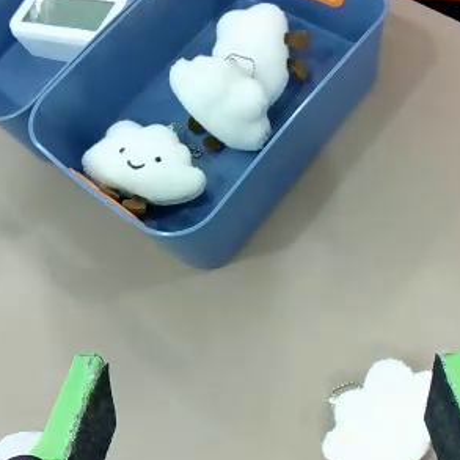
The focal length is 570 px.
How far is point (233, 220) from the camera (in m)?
0.415
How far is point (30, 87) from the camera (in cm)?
58.7
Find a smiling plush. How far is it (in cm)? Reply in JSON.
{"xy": [145, 164], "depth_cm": 45.4}
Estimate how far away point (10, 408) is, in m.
0.455
